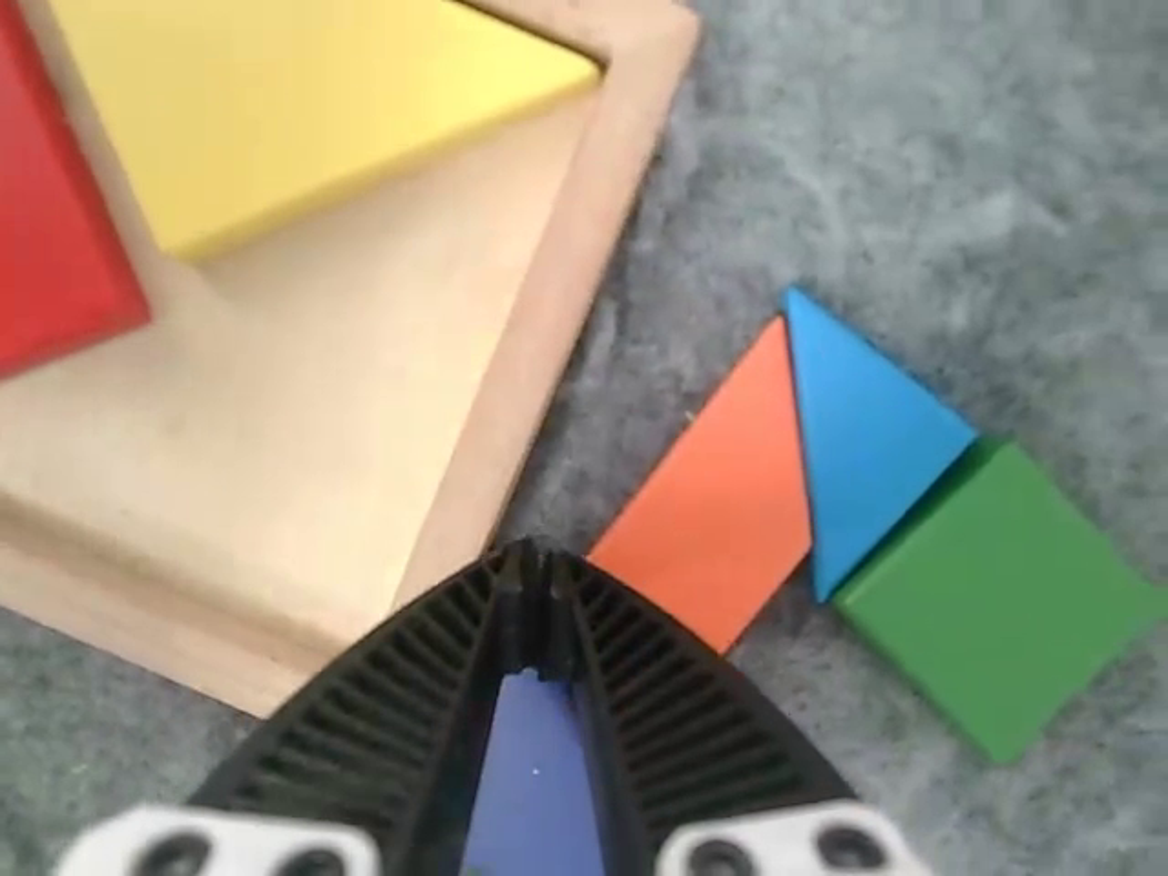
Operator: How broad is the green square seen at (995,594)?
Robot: Best guess: 36 millimetres.
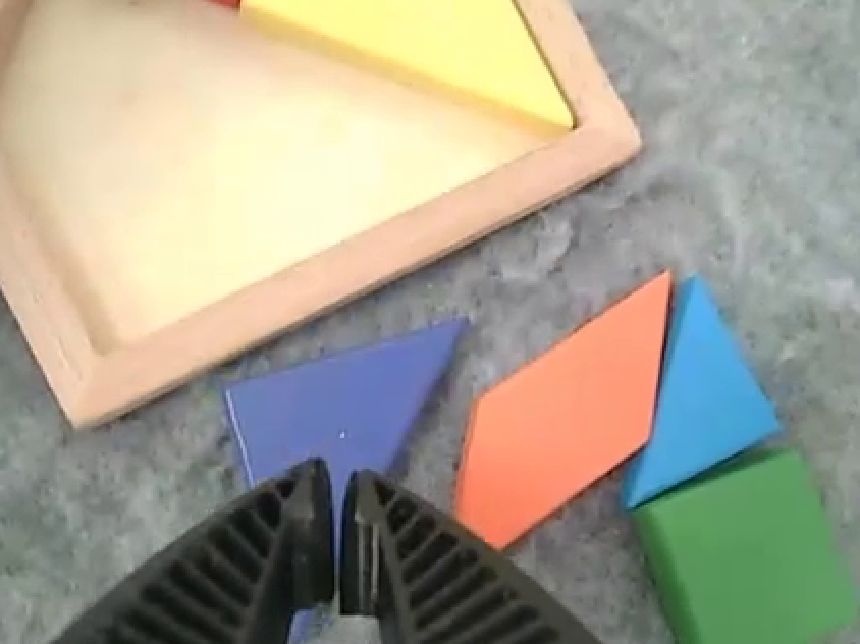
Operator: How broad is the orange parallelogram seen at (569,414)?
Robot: Best guess: 25 millimetres.
